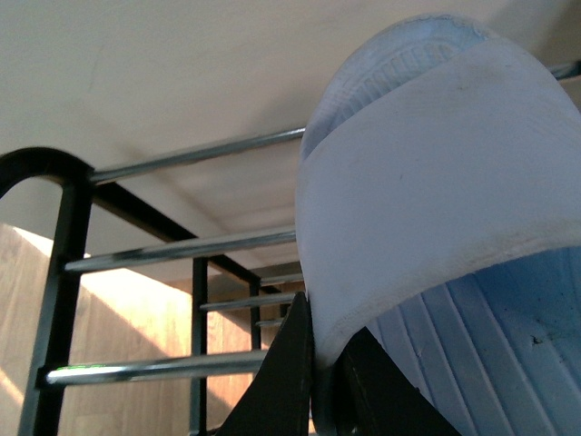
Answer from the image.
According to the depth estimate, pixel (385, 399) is 6.2 centimeters from the camera.
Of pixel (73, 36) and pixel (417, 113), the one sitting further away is pixel (73, 36).
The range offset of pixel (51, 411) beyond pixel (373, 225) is 9.6 centimeters.
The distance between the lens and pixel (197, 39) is 17.6 centimeters.
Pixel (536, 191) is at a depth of 6.3 centimeters.
